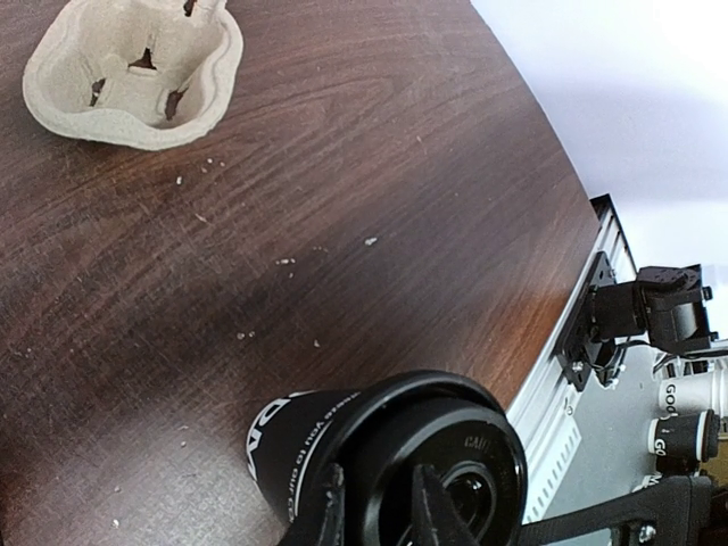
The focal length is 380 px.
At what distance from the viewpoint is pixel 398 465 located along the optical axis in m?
0.088

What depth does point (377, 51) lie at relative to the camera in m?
0.269

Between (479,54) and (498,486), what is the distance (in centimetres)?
40.9

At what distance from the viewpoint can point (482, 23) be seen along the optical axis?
37.8cm

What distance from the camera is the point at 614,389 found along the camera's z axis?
1.389 ft

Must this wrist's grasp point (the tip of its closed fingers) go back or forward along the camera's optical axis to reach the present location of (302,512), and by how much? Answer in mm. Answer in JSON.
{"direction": "back", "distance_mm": 25}

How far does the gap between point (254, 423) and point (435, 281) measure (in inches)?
6.02

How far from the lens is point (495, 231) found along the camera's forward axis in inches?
12.37

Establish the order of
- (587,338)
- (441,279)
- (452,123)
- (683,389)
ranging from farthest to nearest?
(683,389) → (587,338) → (452,123) → (441,279)

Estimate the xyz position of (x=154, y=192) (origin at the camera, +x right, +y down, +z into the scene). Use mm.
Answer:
(-112, -46, 169)

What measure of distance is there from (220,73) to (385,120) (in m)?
0.137

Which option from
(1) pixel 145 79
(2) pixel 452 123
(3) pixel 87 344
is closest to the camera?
(3) pixel 87 344

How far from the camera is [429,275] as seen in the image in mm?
263

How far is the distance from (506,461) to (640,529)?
0.187 ft

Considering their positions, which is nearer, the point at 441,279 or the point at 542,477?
the point at 441,279

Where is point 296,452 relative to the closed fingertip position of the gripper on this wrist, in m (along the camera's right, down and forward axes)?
(-0.027, 0.002, 0.022)

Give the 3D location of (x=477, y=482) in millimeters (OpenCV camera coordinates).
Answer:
(31, 60, 103)

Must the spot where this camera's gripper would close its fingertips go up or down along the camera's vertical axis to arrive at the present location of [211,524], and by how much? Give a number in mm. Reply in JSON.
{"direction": "down", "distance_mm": 71}

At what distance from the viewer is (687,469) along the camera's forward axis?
440 mm

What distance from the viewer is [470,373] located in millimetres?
274

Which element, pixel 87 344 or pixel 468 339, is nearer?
pixel 87 344

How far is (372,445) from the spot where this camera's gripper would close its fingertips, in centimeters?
1.1

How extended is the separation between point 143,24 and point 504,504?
274mm

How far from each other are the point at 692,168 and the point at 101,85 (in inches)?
25.18

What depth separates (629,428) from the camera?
449 mm

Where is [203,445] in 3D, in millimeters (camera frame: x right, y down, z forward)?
(-85, 80, 166)

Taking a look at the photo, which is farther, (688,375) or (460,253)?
(688,375)
